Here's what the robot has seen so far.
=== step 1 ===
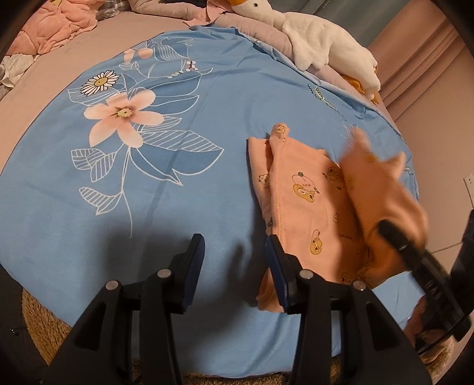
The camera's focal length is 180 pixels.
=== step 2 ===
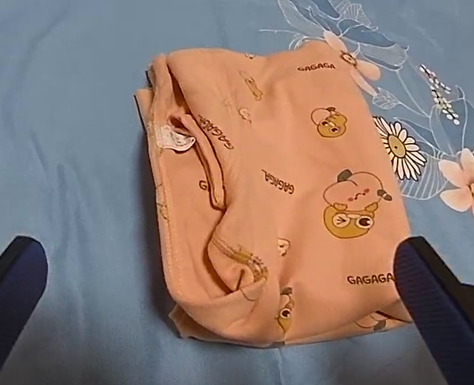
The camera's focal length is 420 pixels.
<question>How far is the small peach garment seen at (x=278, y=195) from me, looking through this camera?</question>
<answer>254 mm</answer>
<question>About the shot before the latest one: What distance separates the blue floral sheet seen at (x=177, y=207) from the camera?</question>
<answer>155 mm</answer>
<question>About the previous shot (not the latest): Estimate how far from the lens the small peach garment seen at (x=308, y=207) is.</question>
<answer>187 mm</answer>
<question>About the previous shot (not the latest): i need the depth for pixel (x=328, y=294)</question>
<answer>60 mm</answer>
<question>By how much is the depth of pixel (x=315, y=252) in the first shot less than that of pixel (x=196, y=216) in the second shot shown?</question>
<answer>40 mm</answer>
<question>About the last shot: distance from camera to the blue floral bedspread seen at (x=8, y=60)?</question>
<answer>276 mm</answer>
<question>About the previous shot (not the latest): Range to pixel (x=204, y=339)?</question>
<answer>113 mm</answer>
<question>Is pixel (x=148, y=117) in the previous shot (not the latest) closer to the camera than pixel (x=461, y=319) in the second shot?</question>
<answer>no</answer>
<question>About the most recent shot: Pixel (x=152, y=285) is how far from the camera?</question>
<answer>230 mm</answer>
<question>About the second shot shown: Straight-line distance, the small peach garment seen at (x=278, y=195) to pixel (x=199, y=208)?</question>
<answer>62 mm</answer>
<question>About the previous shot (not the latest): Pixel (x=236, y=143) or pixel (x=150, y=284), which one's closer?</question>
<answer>pixel (x=150, y=284)</answer>
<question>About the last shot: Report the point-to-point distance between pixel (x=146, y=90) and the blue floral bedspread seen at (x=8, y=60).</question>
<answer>115 mm</answer>
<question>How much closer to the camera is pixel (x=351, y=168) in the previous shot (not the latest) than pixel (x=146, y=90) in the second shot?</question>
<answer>89 mm</answer>
